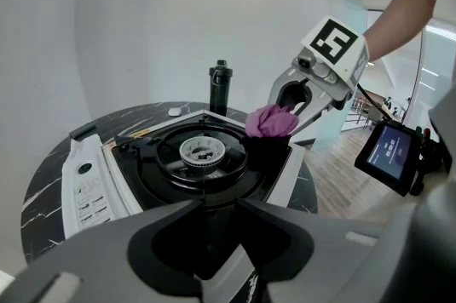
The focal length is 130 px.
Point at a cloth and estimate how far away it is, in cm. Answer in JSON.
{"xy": [271, 121], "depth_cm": 18.4}
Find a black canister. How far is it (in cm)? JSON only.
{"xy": [219, 88], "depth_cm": 45.0}
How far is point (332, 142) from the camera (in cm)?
186.0
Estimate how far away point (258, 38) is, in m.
0.787
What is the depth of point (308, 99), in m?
0.172
